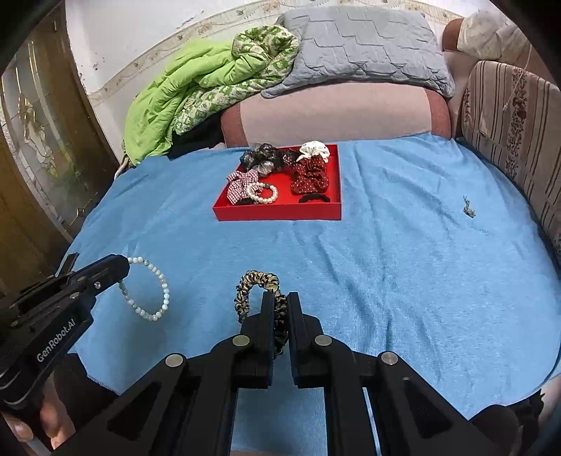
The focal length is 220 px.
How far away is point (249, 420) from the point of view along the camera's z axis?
17.1cm

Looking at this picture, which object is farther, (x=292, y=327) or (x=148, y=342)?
(x=148, y=342)

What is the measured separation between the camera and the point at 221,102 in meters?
0.596

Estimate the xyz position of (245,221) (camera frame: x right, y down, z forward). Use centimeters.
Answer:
(-5.8, -3.8, 39.9)

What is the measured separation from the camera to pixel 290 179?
0.461m

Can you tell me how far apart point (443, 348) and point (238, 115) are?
30.39 inches

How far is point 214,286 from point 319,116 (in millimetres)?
564

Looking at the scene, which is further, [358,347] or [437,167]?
[437,167]

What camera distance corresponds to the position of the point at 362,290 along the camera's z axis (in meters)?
0.253

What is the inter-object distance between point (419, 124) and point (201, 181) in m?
0.698

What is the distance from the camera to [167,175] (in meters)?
0.632

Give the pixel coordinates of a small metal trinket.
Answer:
[468,209]

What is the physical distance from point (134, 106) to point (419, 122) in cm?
111.9

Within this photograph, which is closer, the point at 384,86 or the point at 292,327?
the point at 292,327

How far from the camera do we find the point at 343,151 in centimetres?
52.0

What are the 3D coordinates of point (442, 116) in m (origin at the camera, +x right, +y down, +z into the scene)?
(0.546, -0.413, 0.460)

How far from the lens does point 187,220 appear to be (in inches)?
17.38

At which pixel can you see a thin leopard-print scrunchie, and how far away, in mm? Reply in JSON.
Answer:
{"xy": [258, 279], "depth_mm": 145}

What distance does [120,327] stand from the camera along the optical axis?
27.7cm
